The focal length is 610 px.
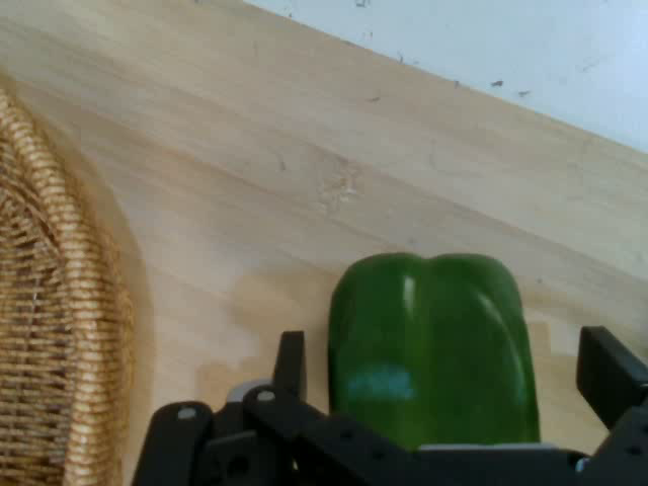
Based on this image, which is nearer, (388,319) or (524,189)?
(388,319)

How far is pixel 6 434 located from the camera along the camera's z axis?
241 millimetres

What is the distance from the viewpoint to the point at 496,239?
0.775 ft

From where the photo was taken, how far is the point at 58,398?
9.45 inches

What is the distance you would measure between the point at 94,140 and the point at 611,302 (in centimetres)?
21.7

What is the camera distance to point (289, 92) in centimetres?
25.6

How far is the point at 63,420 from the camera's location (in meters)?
0.238

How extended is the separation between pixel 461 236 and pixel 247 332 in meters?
0.092

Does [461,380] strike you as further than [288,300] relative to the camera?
No

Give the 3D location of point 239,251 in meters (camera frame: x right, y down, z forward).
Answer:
(-0.035, 0.004, 0.249)

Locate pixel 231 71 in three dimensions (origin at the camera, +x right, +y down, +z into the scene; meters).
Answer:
(-0.040, -0.073, 0.260)

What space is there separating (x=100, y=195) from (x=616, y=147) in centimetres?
20.8

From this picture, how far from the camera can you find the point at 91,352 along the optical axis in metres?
0.171

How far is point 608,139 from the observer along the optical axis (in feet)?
0.776

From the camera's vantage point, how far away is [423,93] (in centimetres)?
24.8

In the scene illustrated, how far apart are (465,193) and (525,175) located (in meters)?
0.024

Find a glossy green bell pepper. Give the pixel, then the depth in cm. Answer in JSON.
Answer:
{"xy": [430, 349], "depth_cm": 17.5}
